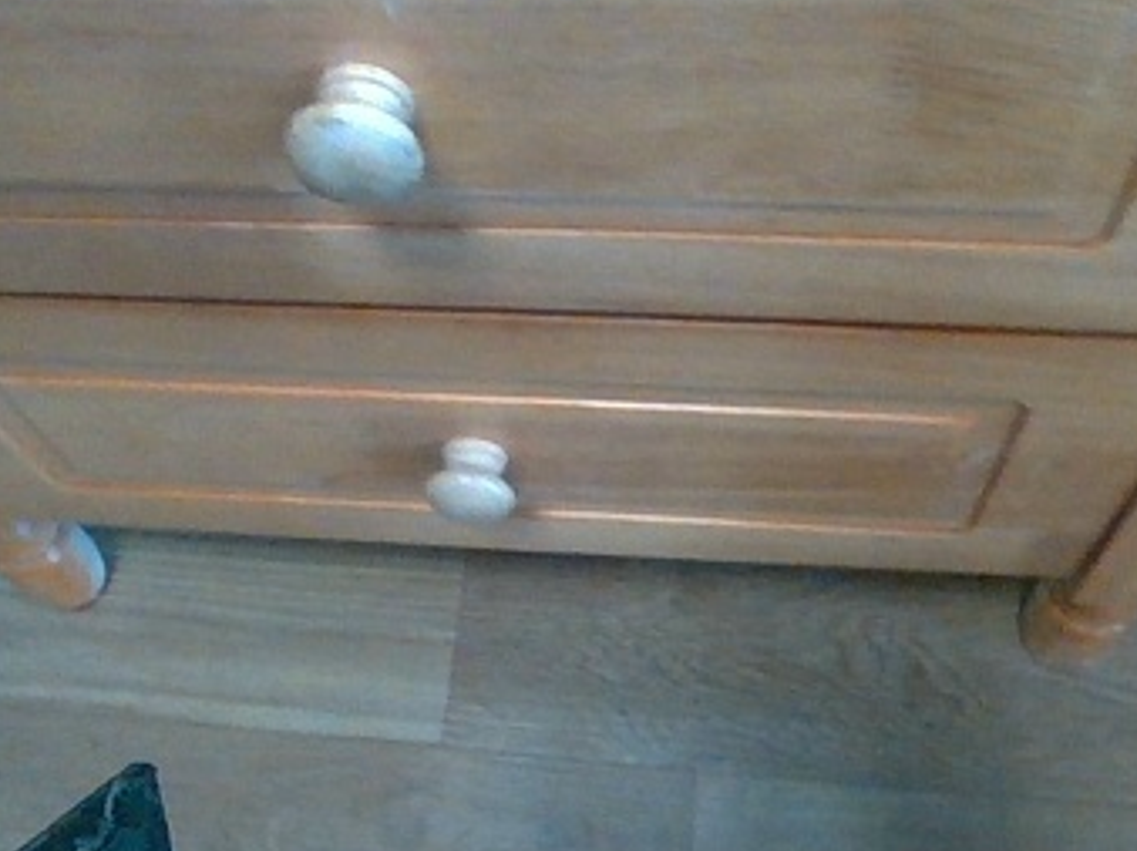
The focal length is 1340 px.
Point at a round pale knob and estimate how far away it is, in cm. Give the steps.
Position in the image: (354, 149)
Edge pixels: (354, 65), (354, 203)
Span in pixels = 203 - 65 = 138 px
Real span ≈ 2.6 cm
Distance from the camera = focal length · real span / span in pixels = 1340 · 2.6 / 138 = 25.2 cm
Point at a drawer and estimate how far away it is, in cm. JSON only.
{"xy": [899, 449], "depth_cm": 37.3}
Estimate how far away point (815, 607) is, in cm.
56.2
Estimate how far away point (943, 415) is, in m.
0.354
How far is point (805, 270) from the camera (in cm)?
29.8
